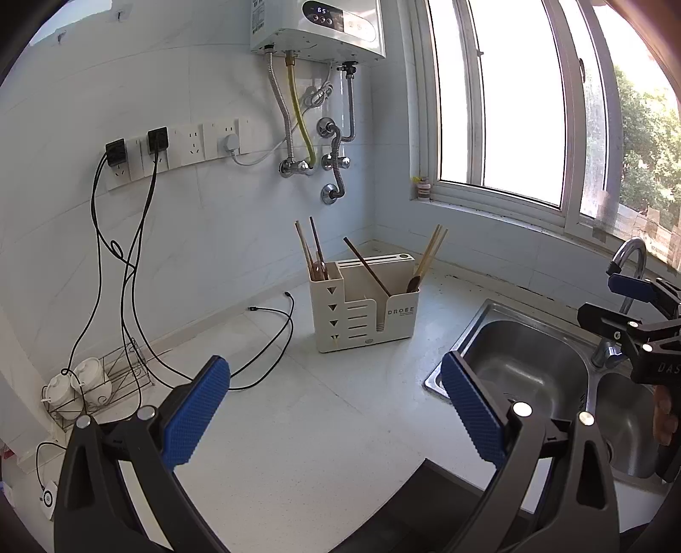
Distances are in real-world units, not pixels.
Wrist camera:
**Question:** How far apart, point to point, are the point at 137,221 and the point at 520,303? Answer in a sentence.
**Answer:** The distance separating the point at 137,221 and the point at 520,303 is roughly 992 millimetres.

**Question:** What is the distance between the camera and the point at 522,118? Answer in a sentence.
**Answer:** Along the camera's viewing axis, the point at 522,118 is 524 millimetres out.

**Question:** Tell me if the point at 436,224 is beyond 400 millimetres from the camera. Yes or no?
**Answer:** yes

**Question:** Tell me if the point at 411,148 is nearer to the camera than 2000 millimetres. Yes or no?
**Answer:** yes

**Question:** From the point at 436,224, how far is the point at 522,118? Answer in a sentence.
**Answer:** The distance of the point at 436,224 from the point at 522,118 is about 482 millimetres.

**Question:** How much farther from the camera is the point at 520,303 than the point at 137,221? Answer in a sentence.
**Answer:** From the camera, the point at 520,303 is more distant than the point at 137,221 by 213 millimetres.

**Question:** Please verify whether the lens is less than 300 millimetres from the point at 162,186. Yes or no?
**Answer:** no

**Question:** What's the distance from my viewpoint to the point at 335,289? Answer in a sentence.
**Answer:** The distance from the camera to the point at 335,289 comes out to 461 millimetres.

